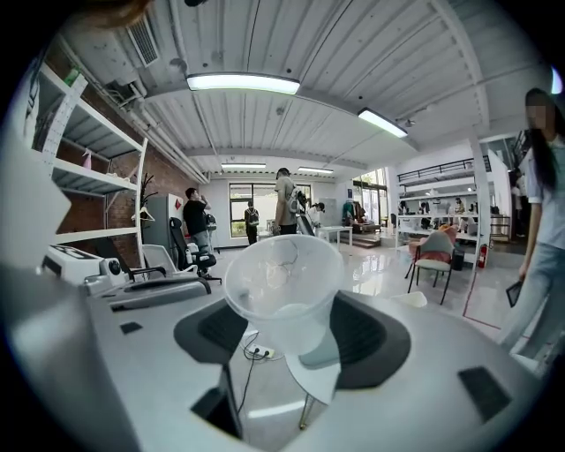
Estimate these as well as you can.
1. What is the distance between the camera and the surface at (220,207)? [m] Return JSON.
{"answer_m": 4.65}
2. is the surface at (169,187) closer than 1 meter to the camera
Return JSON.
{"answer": false}
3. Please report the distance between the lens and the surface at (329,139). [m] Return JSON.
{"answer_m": 2.79}
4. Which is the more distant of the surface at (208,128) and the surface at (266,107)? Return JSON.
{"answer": "surface at (208,128)"}
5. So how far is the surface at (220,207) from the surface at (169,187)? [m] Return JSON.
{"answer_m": 2.26}
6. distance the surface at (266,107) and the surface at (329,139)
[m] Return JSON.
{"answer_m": 1.71}
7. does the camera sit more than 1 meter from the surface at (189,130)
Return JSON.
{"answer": true}
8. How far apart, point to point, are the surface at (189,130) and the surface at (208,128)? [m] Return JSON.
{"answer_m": 0.43}
